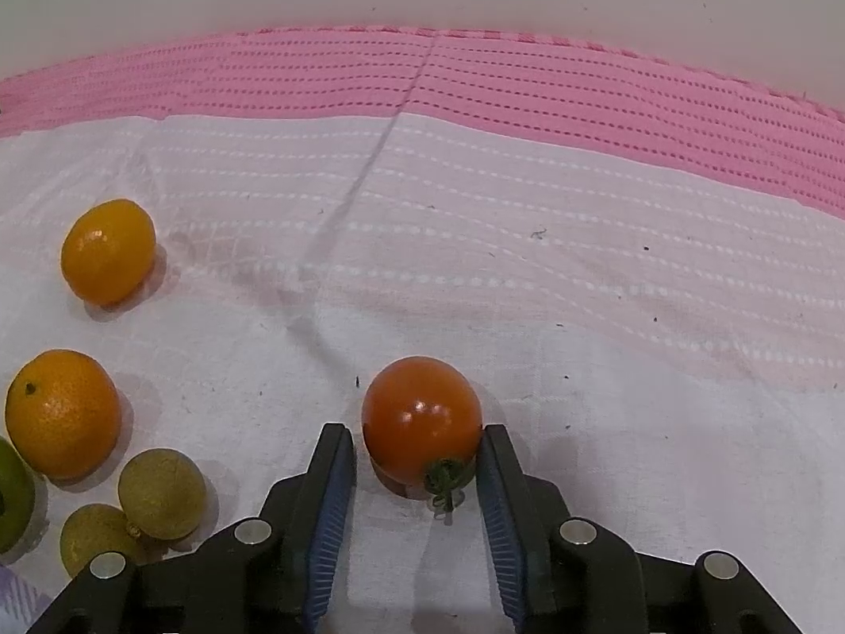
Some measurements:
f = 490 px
Which of the green fruit at <159, 487> or the red tomato at <423, 415> would a right-to-left scan of the image pass over second? the green fruit
Suppose the image is cut in two down the middle and only the left piece is saved. Is the green fruit at <159, 487> in the saved piece? yes
Which image direction, right or left, takes a centred tool toward the cloth at <723, 311>? right
